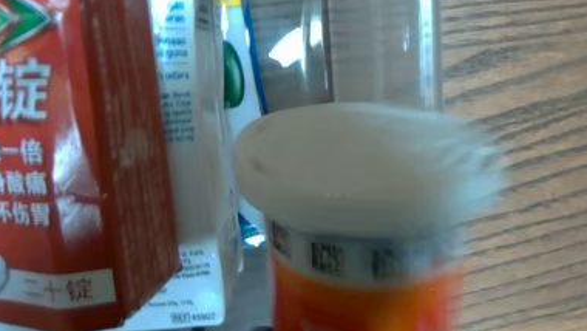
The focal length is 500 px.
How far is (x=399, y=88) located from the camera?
191 mm

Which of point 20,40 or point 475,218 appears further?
point 475,218

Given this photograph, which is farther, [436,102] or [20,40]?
[436,102]

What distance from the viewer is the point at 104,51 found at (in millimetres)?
89

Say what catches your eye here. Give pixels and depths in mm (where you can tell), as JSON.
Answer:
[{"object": "orange tube", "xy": [365, 314]}, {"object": "white-blue box", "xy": [203, 129], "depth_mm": 115}]

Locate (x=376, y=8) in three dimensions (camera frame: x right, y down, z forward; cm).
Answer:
(3.1, -5.9, 18.6)

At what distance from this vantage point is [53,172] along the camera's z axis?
3.40 inches

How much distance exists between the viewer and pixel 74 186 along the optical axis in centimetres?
8.7

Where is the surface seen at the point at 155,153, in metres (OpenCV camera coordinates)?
(-0.027, -0.002, 0.106)

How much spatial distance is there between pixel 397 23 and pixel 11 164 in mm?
141

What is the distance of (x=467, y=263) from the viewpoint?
0.203m

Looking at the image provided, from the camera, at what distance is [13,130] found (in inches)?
3.39

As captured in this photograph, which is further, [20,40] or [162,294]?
[162,294]

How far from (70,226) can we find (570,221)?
0.193 meters

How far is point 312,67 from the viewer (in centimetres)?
18.9

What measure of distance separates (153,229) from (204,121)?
2.7 cm

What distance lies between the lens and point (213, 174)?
0.119m
